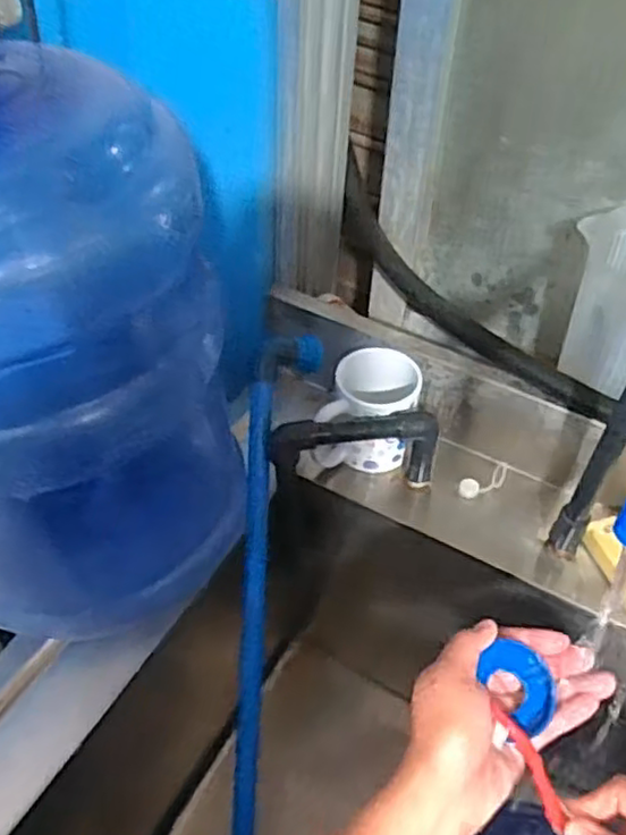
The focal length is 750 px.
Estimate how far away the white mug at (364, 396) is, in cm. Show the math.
Edges: (369, 347), (369, 473)
Actual span ≈ 12.3 cm
Span in the image = 473 - 347 = 126 px
Distance from the camera = focal length · actual span / span in the image = 750 · 12.3 / 126 = 73.2 cm
